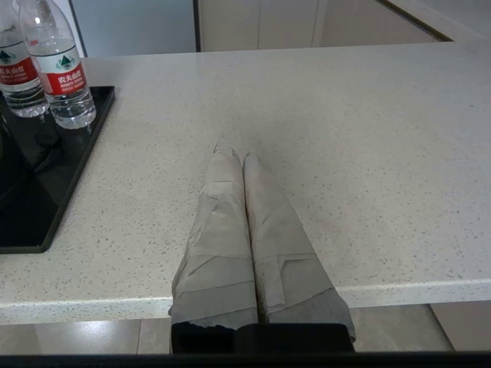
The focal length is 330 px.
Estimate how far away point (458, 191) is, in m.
0.36
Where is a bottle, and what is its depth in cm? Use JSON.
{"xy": [44, 23], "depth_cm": 41.3}
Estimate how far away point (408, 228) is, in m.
0.33
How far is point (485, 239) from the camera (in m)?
0.32
